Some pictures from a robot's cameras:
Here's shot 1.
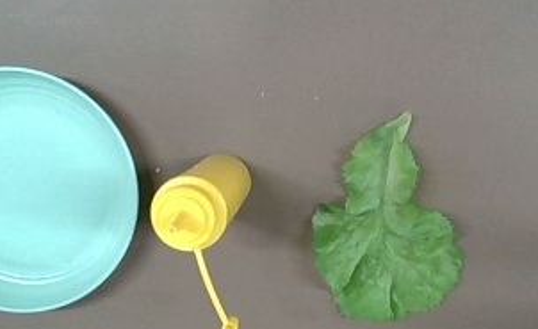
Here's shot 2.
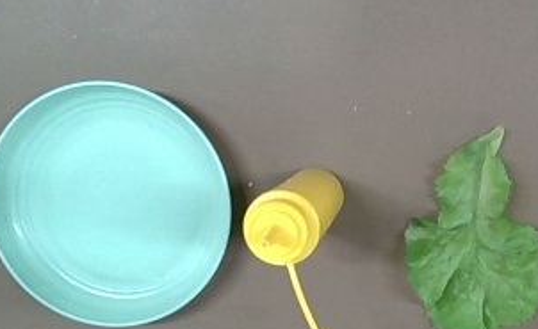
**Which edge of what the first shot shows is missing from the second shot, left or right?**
Right

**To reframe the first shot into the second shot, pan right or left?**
Left

